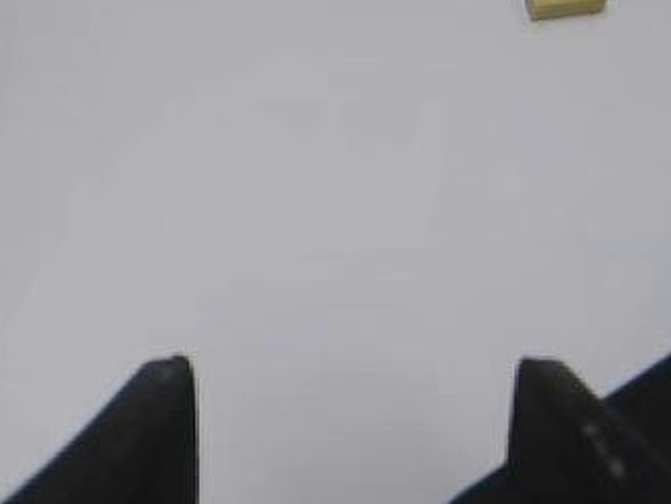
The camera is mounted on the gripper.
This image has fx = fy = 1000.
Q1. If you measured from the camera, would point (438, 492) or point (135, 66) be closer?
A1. point (438, 492)

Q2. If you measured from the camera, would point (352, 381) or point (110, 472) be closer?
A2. point (110, 472)

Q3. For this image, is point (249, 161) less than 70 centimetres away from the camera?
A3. yes

